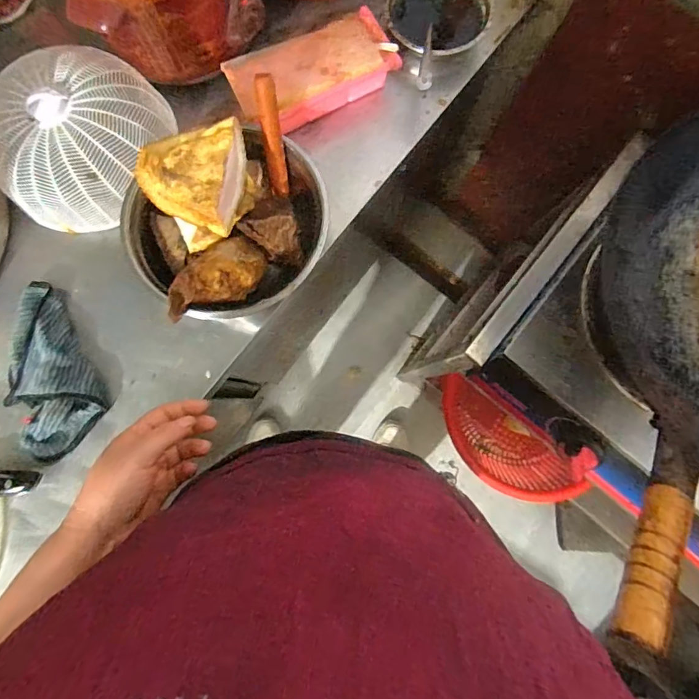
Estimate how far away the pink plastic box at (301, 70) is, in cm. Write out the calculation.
Edge pixels: (242, 114), (396, 45)
Real size ≈ 22.9 cm
Size in pixels = √((396 − 242)² + (114 − 45)²) = 169 px
Focal length ≈ 490 px
Depth = focal length × real size / size in pixels = 490 × 22.9 / 169 = 66.4 cm
